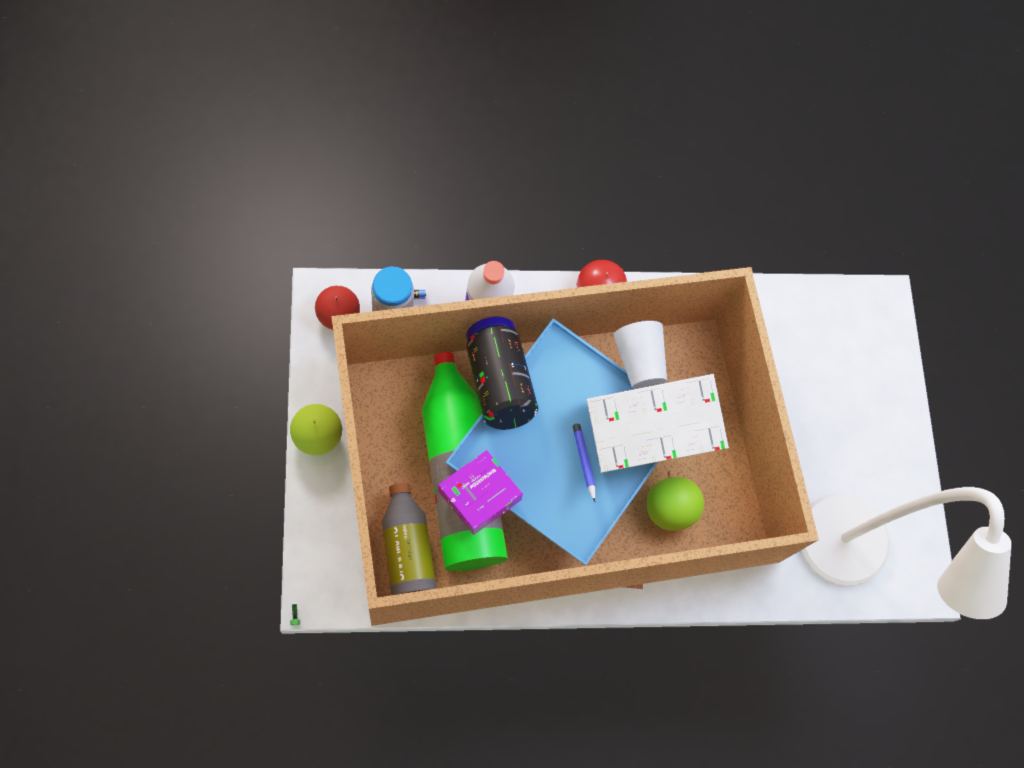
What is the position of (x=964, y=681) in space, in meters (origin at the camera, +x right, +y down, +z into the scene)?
(0.911, 0.599, 2.349)

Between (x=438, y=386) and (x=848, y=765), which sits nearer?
(x=438, y=386)

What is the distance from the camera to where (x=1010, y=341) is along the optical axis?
2607 mm

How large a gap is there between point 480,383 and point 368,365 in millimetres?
226

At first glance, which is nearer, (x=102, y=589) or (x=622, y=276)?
(x=622, y=276)

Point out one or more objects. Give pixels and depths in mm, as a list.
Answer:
- cup (643, 353): 1605 mm
- box (480, 492): 1574 mm

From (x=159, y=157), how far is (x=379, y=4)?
63.4cm

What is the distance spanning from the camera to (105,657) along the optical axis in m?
2.211

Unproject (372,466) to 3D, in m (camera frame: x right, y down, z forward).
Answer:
(-0.203, 0.120, 1.700)

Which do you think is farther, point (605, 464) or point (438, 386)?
point (438, 386)

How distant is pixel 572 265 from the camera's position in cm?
256.7

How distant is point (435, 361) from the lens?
1.709 meters

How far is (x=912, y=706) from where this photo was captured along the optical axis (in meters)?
2.323

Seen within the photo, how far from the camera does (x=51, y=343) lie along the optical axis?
2400 millimetres

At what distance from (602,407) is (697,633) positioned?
3.026ft

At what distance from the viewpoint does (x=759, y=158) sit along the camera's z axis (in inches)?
106.30

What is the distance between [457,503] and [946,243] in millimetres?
1613

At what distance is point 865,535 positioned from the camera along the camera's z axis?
1720 mm
